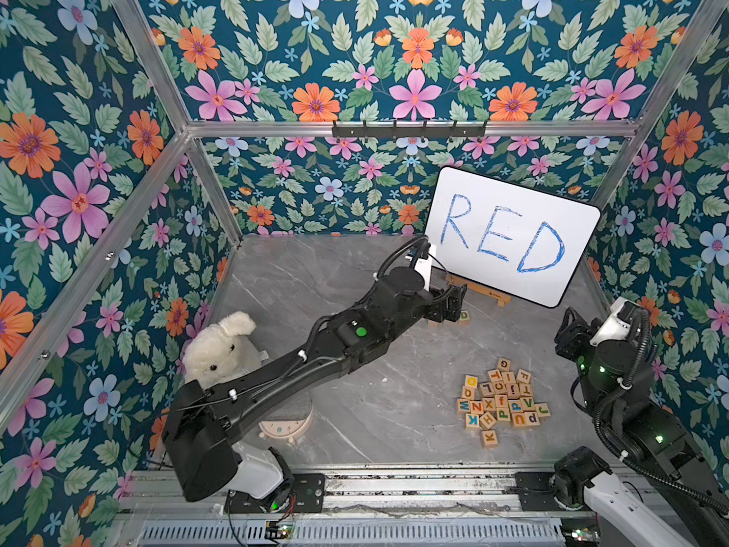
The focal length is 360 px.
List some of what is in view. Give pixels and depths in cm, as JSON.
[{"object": "wooden G letter block", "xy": [504, 365], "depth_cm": 90.6}, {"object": "wooden K letter block orange", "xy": [488, 435], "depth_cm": 80.1}, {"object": "wooden J letter block green", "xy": [542, 410], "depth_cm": 83.9}]
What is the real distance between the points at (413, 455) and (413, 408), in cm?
10.4
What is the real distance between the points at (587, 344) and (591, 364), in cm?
9.0
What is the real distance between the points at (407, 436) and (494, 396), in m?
0.227
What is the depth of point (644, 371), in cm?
47.0
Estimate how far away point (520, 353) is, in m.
0.960
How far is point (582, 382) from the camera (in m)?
0.568
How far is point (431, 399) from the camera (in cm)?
88.7
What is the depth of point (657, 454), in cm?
46.1
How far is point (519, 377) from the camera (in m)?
0.889
